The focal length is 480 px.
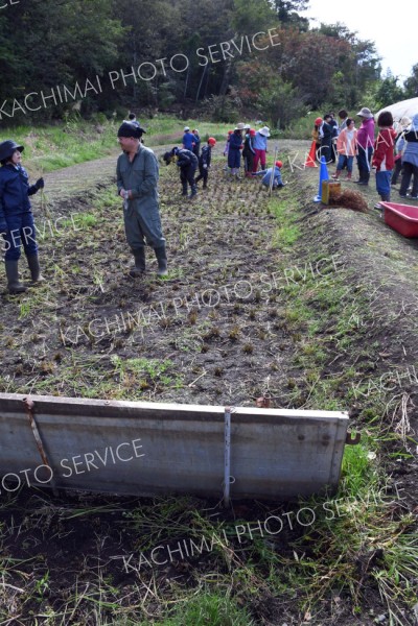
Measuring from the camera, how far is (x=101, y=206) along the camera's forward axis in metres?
11.3

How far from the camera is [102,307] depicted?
240 inches

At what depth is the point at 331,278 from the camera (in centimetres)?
631

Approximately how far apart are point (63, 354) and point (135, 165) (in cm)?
260

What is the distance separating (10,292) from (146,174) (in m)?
2.39

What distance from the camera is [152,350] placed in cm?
504

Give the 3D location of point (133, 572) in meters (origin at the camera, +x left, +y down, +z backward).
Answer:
(0.44, 1.51, -2.82)

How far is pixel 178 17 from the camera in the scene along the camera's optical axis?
39094 mm

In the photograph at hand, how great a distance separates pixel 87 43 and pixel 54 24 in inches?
107

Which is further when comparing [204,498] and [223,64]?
[223,64]

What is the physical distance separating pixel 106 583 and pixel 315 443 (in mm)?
1468

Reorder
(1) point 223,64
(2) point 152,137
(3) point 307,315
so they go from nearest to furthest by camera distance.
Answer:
1. (3) point 307,315
2. (2) point 152,137
3. (1) point 223,64

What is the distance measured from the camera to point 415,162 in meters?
9.86

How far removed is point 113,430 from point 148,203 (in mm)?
3788

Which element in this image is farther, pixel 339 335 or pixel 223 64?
pixel 223 64

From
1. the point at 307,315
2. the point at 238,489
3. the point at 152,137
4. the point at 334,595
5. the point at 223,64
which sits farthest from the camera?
the point at 223,64

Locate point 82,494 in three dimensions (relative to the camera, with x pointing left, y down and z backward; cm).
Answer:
(90, 128, -342)

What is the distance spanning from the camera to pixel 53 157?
1664 centimetres

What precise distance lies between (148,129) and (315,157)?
15552mm

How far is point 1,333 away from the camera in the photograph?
5.49 m

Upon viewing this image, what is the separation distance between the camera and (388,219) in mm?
8688

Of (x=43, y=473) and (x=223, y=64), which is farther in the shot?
(x=223, y=64)

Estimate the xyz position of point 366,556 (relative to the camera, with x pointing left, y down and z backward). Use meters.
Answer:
(-0.89, 1.38, -2.74)
